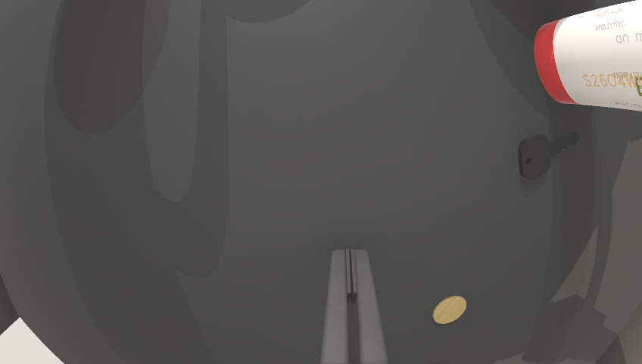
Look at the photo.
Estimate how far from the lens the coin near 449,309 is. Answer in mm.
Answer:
126 mm.
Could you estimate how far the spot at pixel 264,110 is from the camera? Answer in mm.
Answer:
102 mm.
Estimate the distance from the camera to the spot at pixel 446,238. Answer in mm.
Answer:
115 mm.
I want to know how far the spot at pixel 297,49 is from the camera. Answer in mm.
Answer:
95 mm.
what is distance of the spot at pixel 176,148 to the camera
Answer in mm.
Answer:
107 mm.
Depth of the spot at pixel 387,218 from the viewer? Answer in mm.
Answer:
113 mm.
